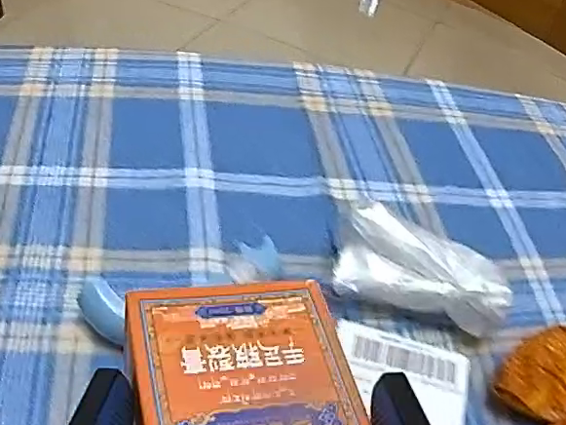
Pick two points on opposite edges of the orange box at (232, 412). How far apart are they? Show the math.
Real span ≈ 4.3 cm
Edge pixels: (141, 422), (361, 400)
Apparent span = √((361 - 141)² + (422 - 400)²) = 221 px
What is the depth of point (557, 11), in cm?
171.7
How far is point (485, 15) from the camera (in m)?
1.866
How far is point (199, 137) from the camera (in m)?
0.287
